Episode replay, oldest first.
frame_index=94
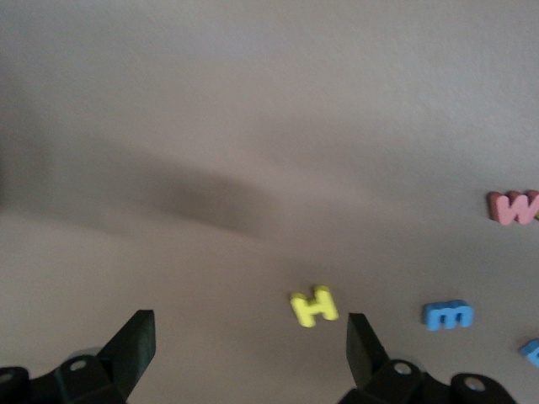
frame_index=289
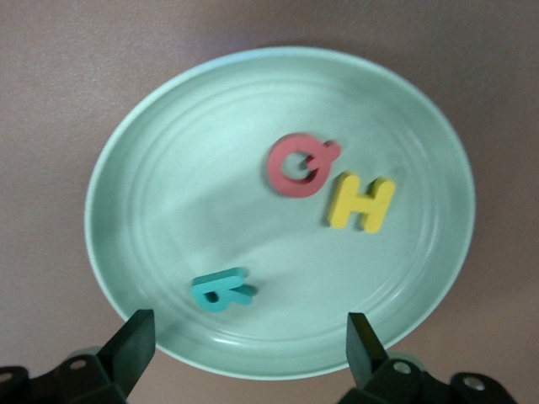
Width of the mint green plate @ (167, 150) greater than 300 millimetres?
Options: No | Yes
No
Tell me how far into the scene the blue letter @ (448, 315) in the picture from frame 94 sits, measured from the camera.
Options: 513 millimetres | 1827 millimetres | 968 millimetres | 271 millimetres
271 millimetres
